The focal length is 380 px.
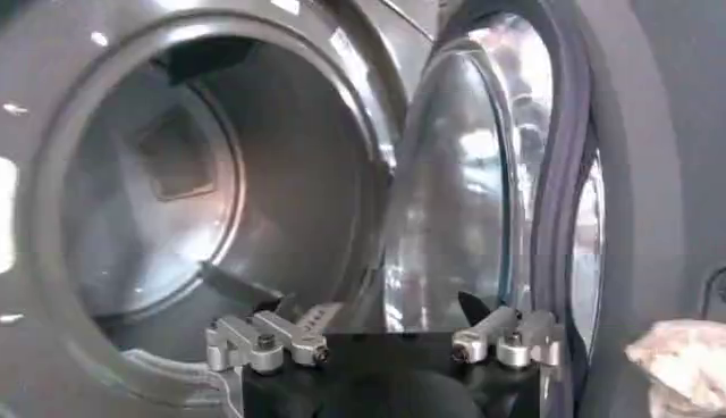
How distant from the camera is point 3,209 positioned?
27.3cm

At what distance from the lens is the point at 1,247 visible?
0.902 feet

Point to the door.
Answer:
[499, 170]

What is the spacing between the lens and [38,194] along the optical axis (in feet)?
0.953

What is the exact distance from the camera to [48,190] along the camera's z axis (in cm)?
29.4

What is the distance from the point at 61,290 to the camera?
31.0 centimetres

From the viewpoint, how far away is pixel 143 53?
13.10 inches

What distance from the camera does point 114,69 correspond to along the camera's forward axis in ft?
1.039

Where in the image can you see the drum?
[159,193]

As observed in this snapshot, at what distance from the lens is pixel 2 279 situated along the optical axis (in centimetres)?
27.9
